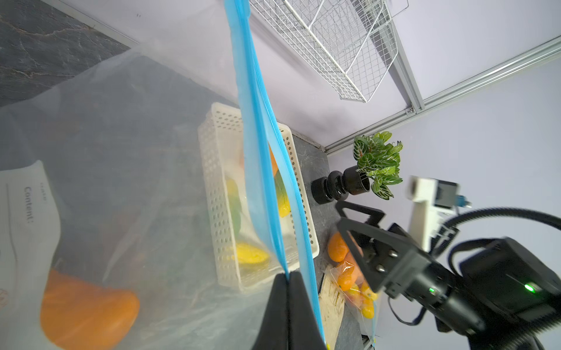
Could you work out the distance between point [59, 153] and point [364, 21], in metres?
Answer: Straight line: 0.576 metres.
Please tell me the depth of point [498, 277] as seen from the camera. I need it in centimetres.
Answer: It's 19.3 centimetres away.
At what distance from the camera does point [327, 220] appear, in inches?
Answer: Roughly 29.5 inches.
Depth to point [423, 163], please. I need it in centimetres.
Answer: 72.3 centimetres, roughly.
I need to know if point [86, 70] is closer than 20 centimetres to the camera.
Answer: no
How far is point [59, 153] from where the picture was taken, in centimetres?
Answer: Around 26.9 centimetres.
